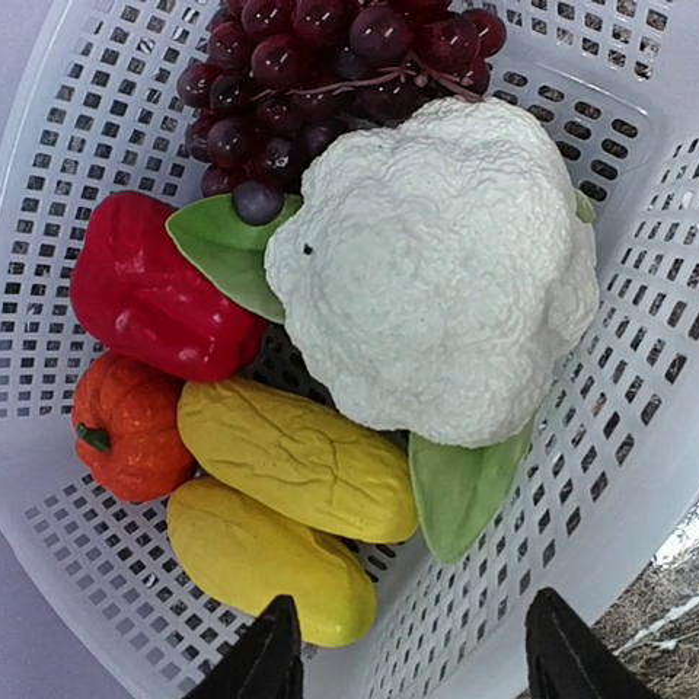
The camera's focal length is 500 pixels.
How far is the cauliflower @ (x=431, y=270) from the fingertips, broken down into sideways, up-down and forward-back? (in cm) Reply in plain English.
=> The displacement from the fingertips to the cauliflower @ (x=431, y=270) in the end-effector frame is 0 centimeters right, 6 centimeters up and 6 centimeters forward.
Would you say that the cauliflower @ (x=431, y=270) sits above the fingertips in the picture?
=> Yes.
